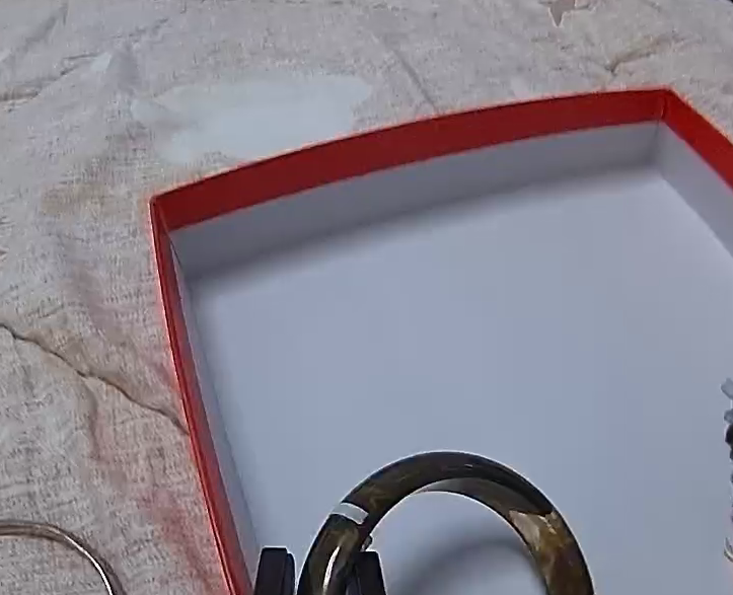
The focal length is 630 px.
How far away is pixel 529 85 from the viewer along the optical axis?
11.77 inches

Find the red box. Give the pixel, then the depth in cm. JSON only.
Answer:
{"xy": [405, 145], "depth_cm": 20.6}

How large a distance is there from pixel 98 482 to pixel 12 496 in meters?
0.028

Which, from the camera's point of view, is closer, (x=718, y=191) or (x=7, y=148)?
(x=718, y=191)

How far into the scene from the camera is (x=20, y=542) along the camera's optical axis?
0.143m

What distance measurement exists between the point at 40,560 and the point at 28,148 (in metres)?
0.216

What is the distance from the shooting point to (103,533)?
147mm

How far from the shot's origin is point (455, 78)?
30.0 cm

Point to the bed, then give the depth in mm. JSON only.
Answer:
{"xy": [100, 23], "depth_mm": 403}

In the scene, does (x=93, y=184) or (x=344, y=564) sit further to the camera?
(x=93, y=184)

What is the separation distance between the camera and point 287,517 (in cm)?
15.5

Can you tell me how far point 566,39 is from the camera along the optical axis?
0.344m

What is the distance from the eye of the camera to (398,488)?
0.120m

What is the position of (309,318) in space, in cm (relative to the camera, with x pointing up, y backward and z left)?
(-0.7, -19.9, 1.8)

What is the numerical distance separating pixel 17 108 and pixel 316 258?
0.230 m

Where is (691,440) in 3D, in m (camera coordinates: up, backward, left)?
(-0.039, -0.167, -0.100)

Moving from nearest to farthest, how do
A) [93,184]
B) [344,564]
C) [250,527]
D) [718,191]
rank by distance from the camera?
[344,564] → [250,527] → [718,191] → [93,184]

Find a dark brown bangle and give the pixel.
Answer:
(546, 530)

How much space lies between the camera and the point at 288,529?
6.01 inches

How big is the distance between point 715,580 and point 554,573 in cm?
5.2
